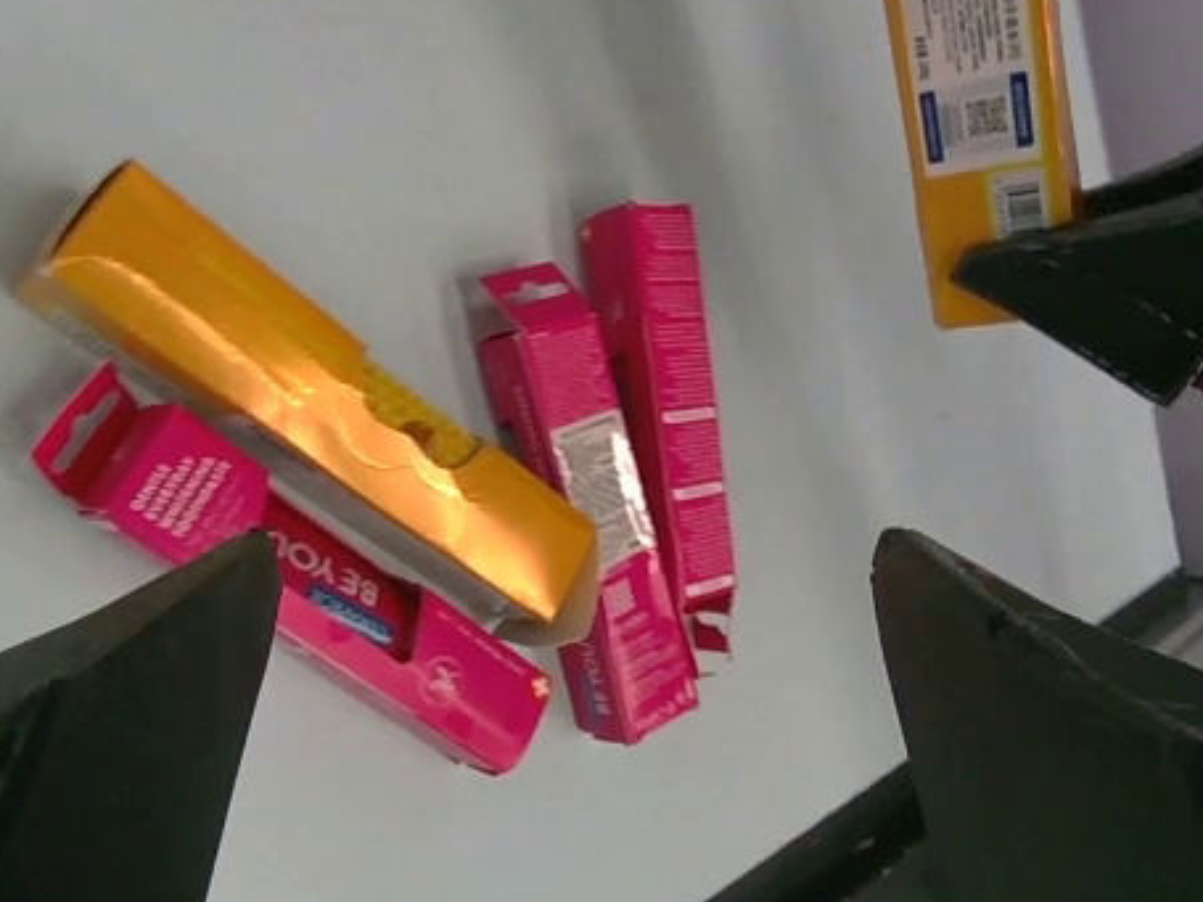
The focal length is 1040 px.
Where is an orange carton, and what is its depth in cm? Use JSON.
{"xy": [136, 279], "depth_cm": 26.6}
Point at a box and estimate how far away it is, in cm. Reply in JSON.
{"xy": [154, 472], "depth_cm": 28.1}
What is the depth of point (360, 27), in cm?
37.0
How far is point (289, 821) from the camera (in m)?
0.331
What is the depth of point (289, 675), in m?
0.335
